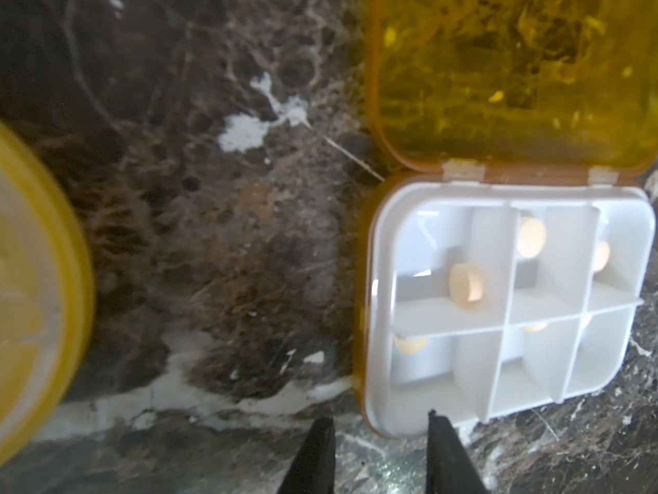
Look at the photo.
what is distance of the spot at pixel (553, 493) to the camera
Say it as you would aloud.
six inches
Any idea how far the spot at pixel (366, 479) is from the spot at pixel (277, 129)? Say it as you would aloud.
four inches
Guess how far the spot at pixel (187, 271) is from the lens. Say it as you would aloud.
three inches
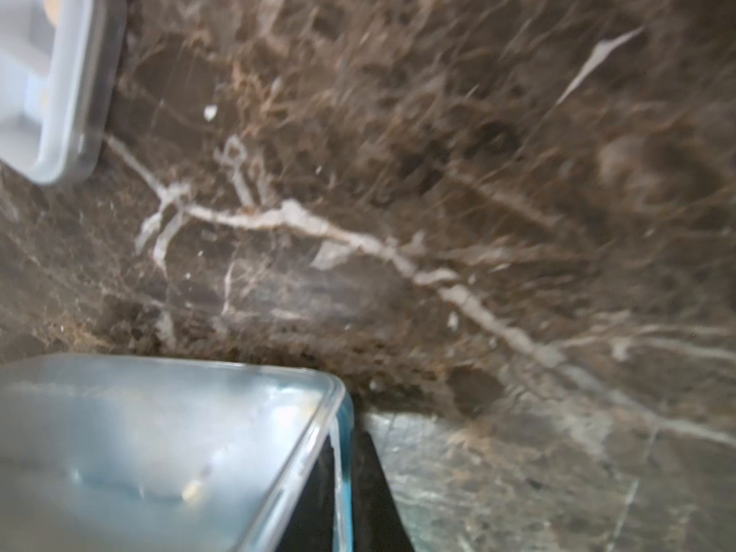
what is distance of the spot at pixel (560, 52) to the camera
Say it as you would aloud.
three inches
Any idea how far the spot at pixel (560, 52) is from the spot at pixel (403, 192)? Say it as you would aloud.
two inches
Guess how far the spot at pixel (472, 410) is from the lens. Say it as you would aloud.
four inches
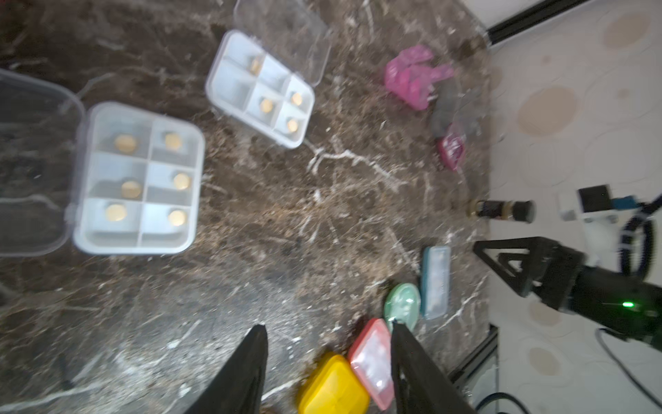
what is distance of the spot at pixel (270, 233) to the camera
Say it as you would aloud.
nine inches
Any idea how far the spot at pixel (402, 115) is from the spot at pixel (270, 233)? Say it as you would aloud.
eleven inches
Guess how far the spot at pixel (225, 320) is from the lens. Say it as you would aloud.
eight inches
